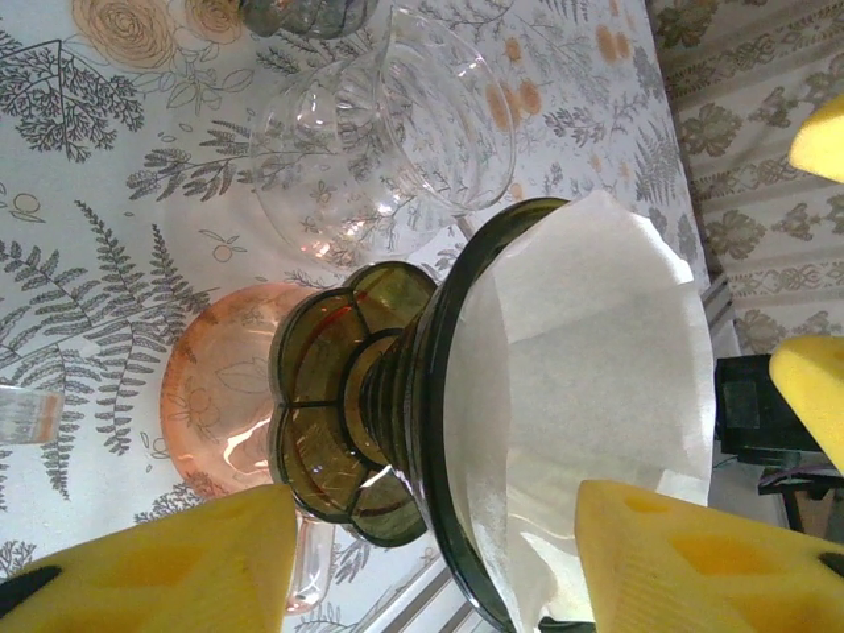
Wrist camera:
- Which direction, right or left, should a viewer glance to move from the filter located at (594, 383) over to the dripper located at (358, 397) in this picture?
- left
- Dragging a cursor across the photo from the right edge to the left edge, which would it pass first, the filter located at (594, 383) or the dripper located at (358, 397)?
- the filter
